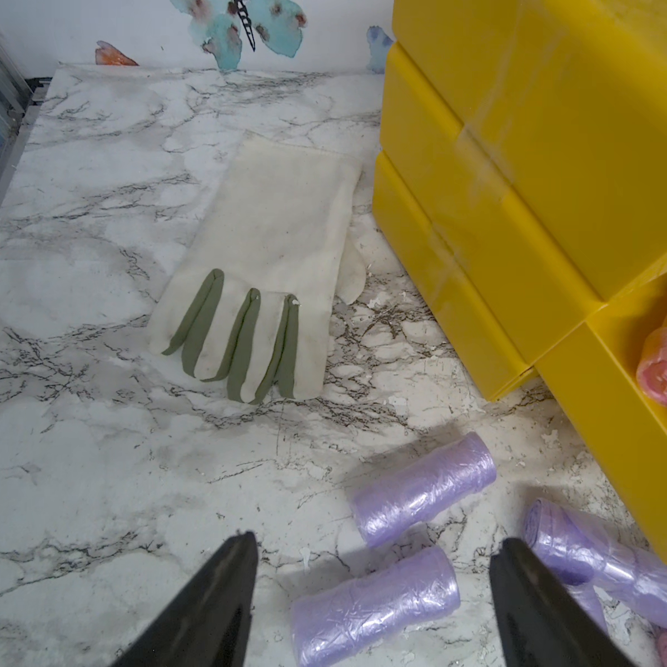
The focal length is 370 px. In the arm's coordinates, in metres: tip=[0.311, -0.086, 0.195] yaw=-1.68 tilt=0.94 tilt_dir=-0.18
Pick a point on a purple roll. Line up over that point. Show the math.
Purple roll: pixel (374, 600)
Where the gripper would land: (345, 545)
Gap right in the picture ~ 0.017 m
Gap up in the picture ~ -0.027 m
Picture right, in the arm's axes = (cos(yaw), sin(yaw)) = (cos(-1.68), sin(-1.68)) = (-0.109, -0.994)
Picture up, in the arm's axes = (-sin(yaw), cos(yaw)) = (0.994, -0.109)
Move = gap right * picture right + gap up * picture up = 0.017 * (-0.109, -0.994) + (-0.027) * (0.994, -0.109) = (-0.029, -0.014) m
New position = tip + move = (0.311, -0.086) + (-0.029, -0.014) = (0.282, -0.100) m
Distance to move = sqrt((-0.029)**2 + (-0.014)**2) = 0.032 m
Already lined up (within 0.02 m)? 0.032 >= 0.02, so no
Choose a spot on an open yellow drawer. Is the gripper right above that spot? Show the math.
Open yellow drawer: pixel (640, 479)
Where the gripper would land: (345, 545)
Gap right in the picture ~ 0.150 m
Gap up in the picture ~ 0.028 m
Picture right, in the arm's axes = (cos(yaw), sin(yaw)) = (cos(-1.68), sin(-1.68)) = (-0.109, -0.994)
Picture up, in the arm's axes = (-sin(yaw), cos(yaw)) = (0.994, -0.109)
Move = gap right * picture right + gap up * picture up = 0.150 * (-0.109, -0.994) + 0.028 * (0.994, -0.109) = (0.011, -0.152) m
New position = tip + move = (0.311, -0.086) + (0.011, -0.152) = (0.322, -0.238) m
Distance to move = sqrt(0.011**2 + (-0.152)**2) = 0.152 m
Lined up (within 0.02 m)? 0.152 >= 0.02, so no
